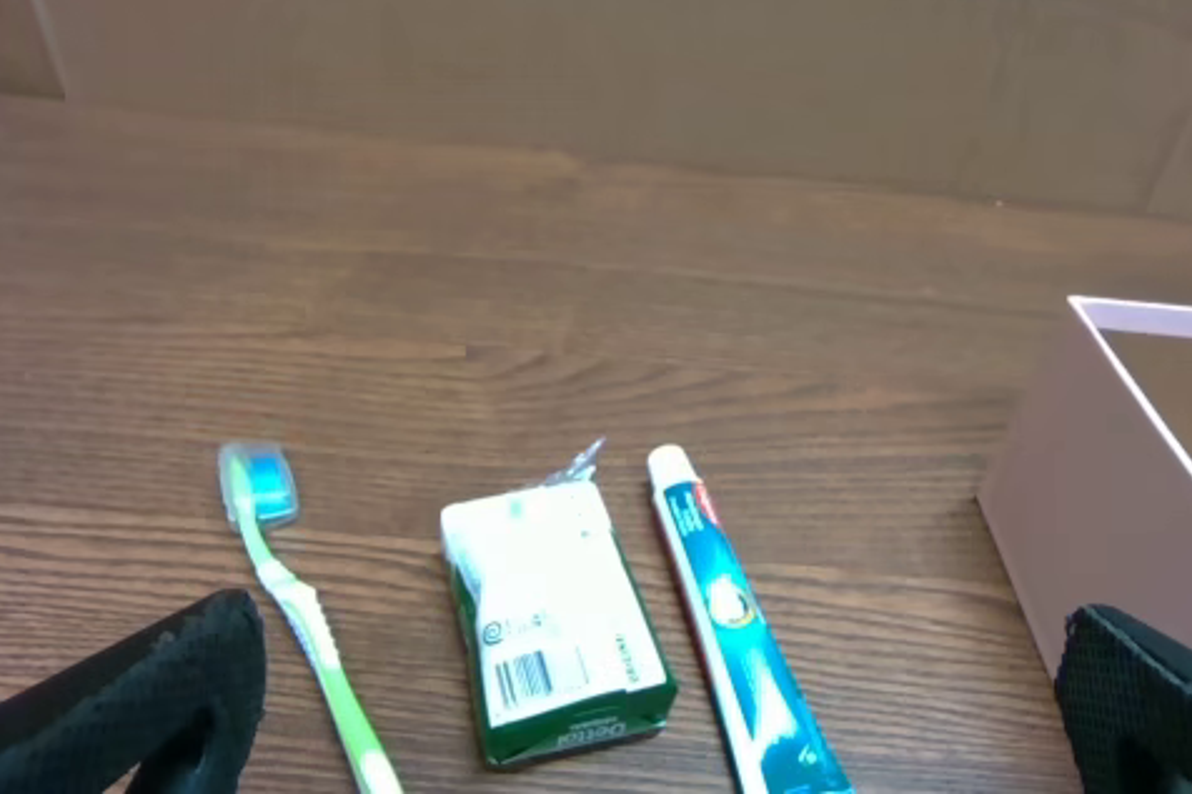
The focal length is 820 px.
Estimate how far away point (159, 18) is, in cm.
54.3
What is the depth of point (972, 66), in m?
0.557
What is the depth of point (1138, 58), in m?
0.554
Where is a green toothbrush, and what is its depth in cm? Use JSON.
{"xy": [256, 479], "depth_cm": 30.2}
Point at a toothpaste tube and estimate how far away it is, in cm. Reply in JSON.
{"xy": [770, 747], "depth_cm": 23.8}
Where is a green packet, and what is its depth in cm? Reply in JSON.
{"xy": [574, 685], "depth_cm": 23.0}
